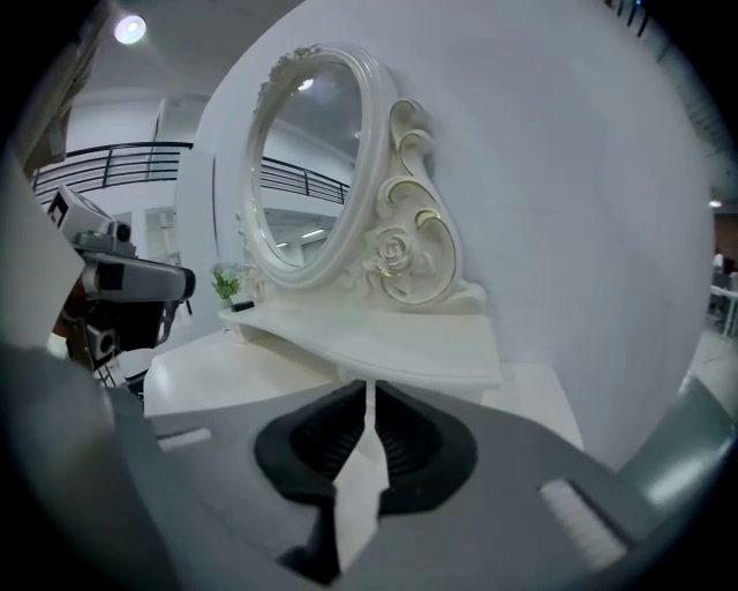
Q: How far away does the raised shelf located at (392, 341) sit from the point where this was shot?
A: 8 in
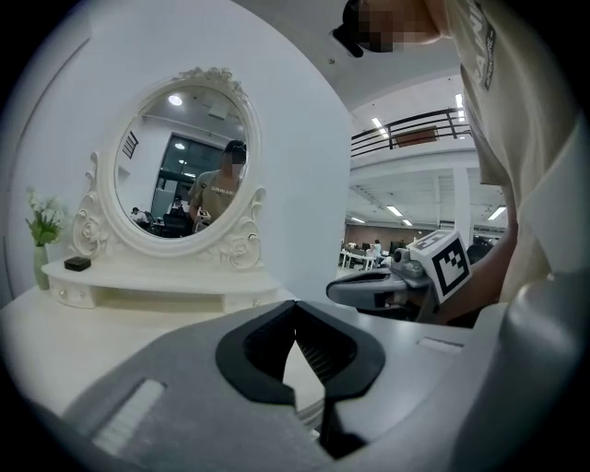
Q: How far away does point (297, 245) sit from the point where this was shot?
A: 27 in
